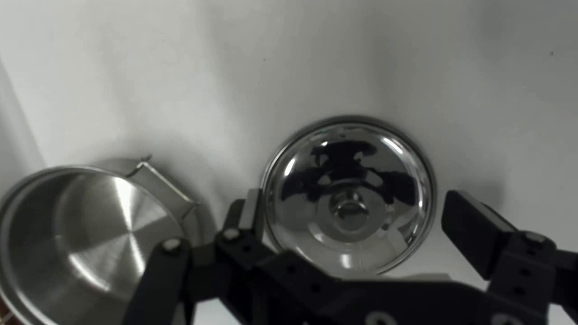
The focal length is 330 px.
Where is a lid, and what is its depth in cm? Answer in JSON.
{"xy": [348, 200], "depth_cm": 17.9}
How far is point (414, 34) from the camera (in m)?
0.158
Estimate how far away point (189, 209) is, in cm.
17.9
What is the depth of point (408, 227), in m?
0.181
